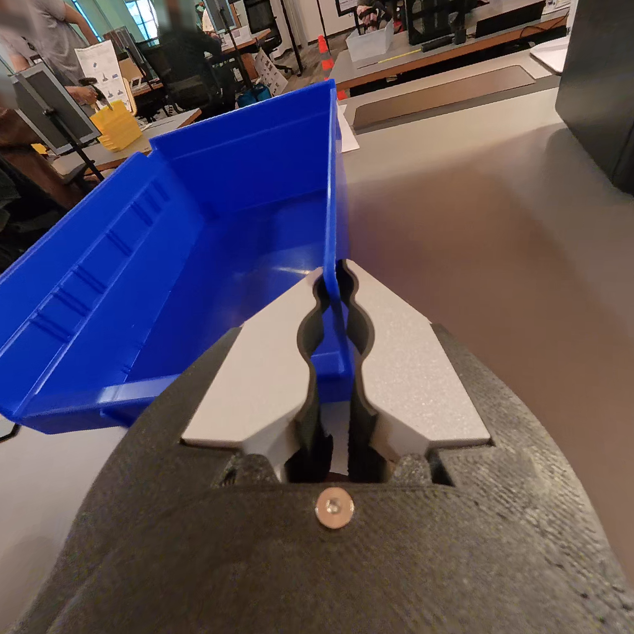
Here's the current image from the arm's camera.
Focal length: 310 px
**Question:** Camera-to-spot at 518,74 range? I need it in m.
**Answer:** 0.411 m

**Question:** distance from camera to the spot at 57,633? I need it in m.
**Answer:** 0.043 m

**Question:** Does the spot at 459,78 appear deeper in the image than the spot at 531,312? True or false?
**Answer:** true

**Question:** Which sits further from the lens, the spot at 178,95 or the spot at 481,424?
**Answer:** the spot at 178,95

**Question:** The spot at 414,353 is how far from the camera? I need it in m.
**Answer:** 0.085 m

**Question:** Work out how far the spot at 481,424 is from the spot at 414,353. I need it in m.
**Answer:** 0.024 m

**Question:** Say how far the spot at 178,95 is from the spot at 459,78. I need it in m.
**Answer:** 3.899 m

